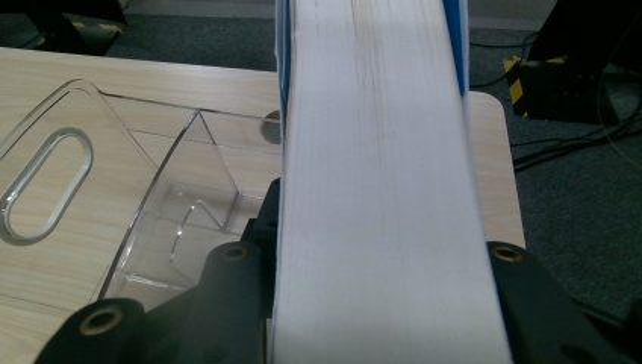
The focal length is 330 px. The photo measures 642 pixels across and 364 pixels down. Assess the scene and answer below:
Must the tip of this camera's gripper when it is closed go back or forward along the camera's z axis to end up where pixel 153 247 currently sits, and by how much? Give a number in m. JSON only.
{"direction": "forward", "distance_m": 0.089}

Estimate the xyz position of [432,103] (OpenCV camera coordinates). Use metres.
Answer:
(0.028, -0.019, 0.082)

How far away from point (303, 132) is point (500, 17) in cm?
194.9

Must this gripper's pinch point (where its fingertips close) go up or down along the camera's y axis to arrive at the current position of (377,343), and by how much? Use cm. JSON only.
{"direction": "down", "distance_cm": 2.3}

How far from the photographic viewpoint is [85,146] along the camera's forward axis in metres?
0.234

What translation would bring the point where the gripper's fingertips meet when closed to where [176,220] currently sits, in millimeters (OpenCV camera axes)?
(-106, 20, 109)

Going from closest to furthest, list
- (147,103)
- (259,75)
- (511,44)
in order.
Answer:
(147,103) < (259,75) < (511,44)

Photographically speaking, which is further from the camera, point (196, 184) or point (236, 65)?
point (236, 65)

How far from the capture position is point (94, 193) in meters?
0.337

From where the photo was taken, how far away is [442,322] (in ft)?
0.200

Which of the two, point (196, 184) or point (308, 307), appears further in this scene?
point (196, 184)

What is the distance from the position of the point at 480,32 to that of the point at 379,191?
1857 millimetres

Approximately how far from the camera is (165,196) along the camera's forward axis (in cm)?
20.4

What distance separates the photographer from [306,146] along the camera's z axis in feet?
0.256

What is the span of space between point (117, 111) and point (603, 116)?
1623 millimetres

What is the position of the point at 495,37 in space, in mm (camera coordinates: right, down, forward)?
(848, -696, 1578)

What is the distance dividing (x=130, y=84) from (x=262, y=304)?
1.469ft

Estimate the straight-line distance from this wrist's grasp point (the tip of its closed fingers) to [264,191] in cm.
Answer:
23.1

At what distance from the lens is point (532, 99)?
129.8 cm

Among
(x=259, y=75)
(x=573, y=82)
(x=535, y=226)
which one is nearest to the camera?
(x=259, y=75)

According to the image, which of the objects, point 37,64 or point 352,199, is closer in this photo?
point 352,199

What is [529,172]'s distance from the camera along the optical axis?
1.158 meters

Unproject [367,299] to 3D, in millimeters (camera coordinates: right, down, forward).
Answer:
(9, 23, 63)

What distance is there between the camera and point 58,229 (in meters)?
0.318

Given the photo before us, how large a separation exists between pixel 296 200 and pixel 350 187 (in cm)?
1.3

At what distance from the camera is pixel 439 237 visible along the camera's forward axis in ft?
0.227
